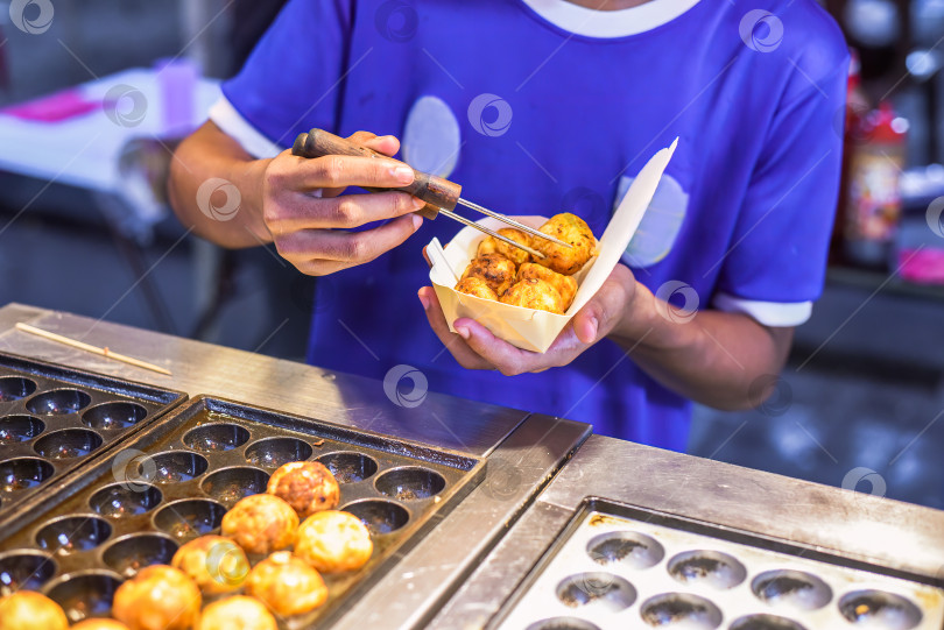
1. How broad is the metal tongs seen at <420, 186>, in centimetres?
The metal tongs seen at <420, 186>: about 2.4 centimetres.
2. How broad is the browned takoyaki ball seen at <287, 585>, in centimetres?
The browned takoyaki ball seen at <287, 585>: about 4.0 centimetres.
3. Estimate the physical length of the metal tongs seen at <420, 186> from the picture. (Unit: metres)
About 0.174 metres.
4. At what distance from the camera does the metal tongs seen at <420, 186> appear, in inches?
32.6 inches from the camera.
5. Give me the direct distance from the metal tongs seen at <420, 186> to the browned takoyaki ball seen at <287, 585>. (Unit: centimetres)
25.7 centimetres or so.
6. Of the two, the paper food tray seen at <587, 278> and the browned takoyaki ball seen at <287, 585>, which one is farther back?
The paper food tray, it's more distant.
